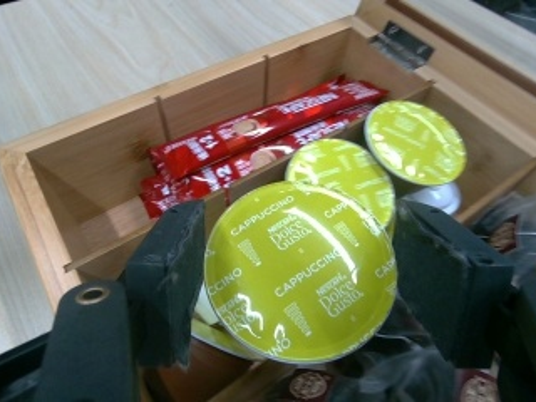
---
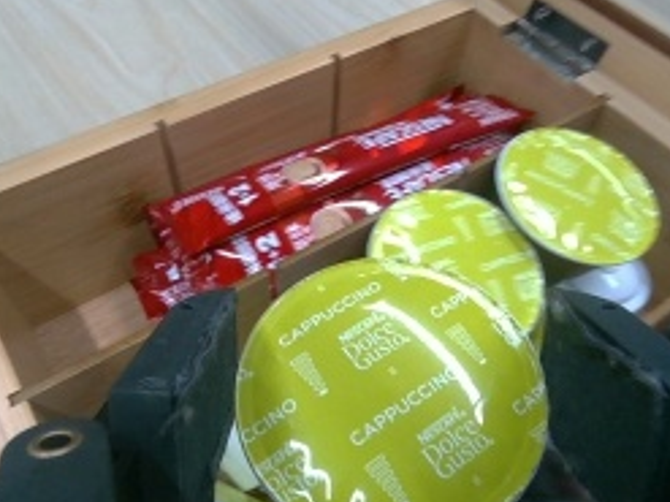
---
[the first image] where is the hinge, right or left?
Right
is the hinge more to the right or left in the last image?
Right
